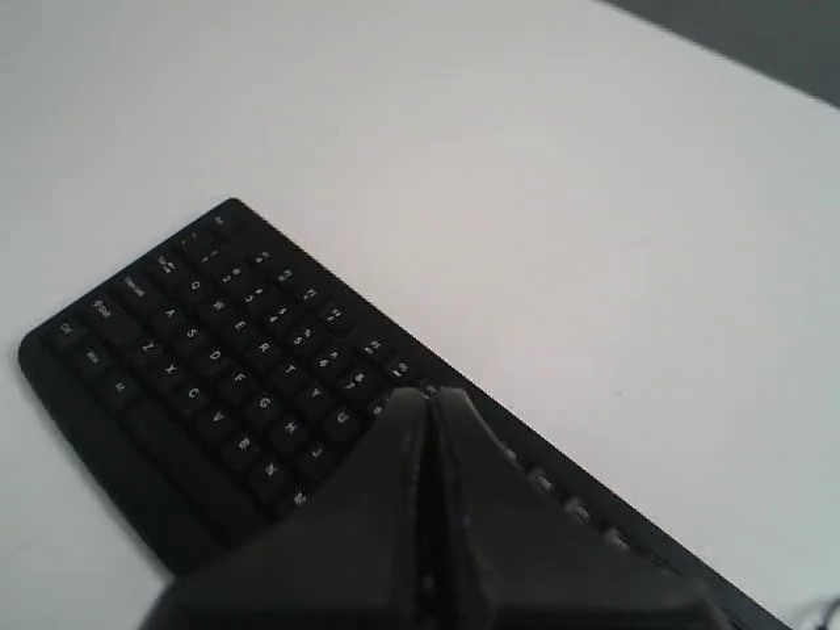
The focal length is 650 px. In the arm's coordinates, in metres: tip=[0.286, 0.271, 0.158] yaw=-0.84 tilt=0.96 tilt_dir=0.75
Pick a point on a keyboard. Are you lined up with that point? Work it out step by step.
Keyboard: pixel (198, 369)
Where the gripper would land, going straight down: (419, 619)
Offset right in the picture ~ -0.107 m
Offset up in the picture ~ 0.104 m
Picture right, in the arm's axes = (cos(yaw), sin(yaw)) = (cos(-0.84), sin(-0.84)) = (0.667, -0.745)
Picture up, in the arm's axes = (-sin(yaw), cos(yaw)) = (0.745, 0.667)
Move = offset right * picture right + offset up * picture up = -0.107 * (0.667, -0.745) + 0.104 * (0.745, 0.667) = (0.006, 0.149) m
Target = tip + move = (0.286, 0.271) + (0.006, 0.149) = (0.292, 0.420) m
Distance to move = sqrt(0.006**2 + 0.149**2) = 0.149 m
Lined up (within 0.02 m)? 0.149 >= 0.02, so no
